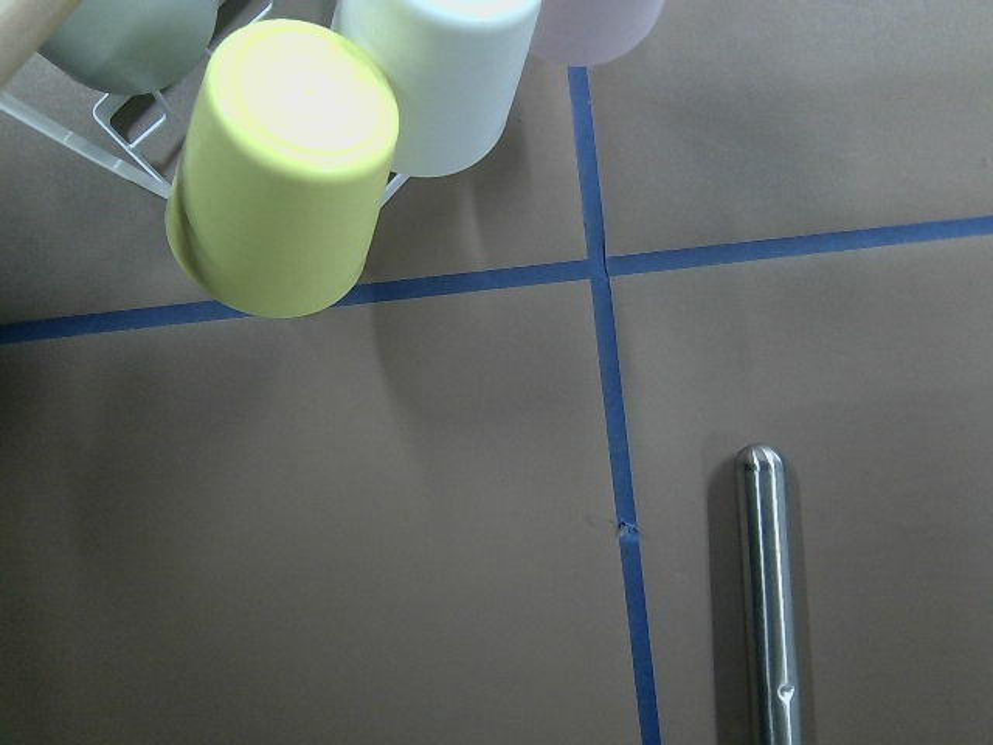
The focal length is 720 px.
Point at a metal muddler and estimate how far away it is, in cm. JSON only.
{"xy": [768, 590], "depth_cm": 35.2}
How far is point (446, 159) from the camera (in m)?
0.266
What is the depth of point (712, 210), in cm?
36.6
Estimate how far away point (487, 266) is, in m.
0.363
